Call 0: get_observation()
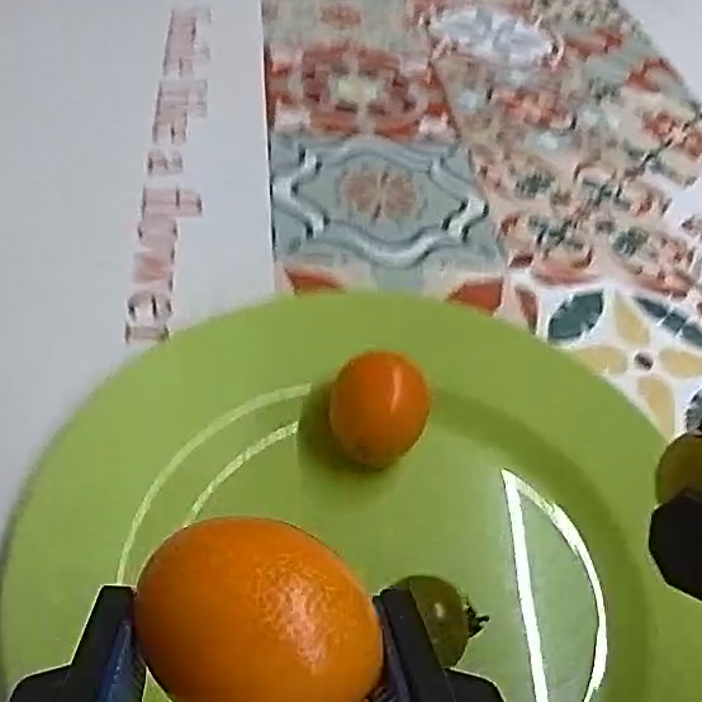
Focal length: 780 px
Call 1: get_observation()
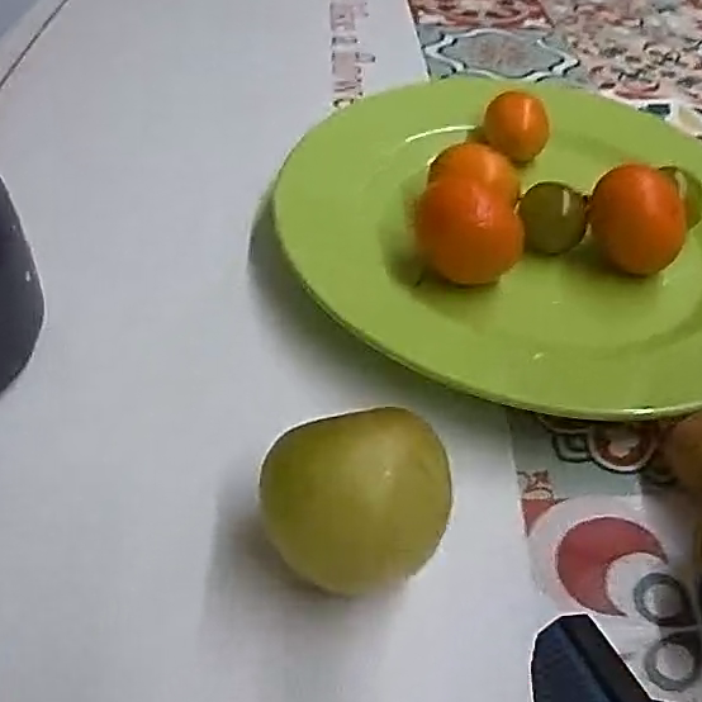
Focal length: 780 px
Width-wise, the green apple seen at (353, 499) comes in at 0.048m.
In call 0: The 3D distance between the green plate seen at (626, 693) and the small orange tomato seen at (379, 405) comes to 0.114m.
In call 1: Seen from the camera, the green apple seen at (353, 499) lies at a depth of 0.178m.
